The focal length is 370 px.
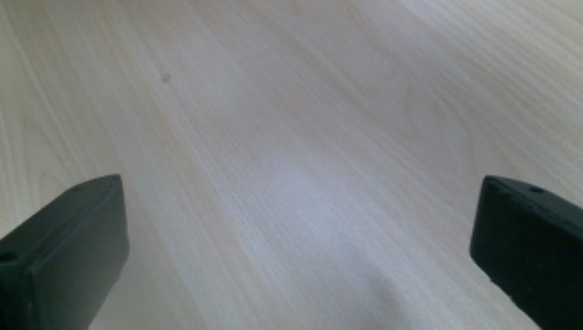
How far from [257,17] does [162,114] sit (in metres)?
0.084

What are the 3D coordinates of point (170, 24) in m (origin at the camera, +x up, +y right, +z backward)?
(0.087, -0.075, -0.222)

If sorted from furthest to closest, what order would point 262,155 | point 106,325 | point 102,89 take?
point 102,89 → point 262,155 → point 106,325

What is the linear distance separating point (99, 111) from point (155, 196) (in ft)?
0.212

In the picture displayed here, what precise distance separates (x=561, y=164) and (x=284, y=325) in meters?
0.142

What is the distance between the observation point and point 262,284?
153 mm

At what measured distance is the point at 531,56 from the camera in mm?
201

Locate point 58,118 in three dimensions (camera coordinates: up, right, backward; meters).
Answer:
(0.026, -0.128, -0.194)

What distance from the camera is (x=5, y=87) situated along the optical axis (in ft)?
0.672

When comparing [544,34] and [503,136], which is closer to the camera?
[503,136]

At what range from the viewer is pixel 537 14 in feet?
0.702

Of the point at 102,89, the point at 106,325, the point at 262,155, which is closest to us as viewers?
the point at 106,325

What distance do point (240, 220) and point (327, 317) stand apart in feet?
0.179

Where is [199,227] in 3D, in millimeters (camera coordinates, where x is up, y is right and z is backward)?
(-28, -42, -165)

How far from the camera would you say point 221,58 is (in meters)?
0.209

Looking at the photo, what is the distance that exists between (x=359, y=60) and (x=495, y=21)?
80 mm

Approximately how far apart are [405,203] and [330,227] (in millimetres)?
35

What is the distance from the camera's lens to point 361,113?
18.9 cm

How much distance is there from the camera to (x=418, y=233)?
162 mm

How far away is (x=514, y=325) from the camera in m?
0.145

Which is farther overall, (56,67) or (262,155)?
(56,67)

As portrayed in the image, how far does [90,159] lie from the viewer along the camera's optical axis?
0.182 metres

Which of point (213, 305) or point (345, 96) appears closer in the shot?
point (213, 305)
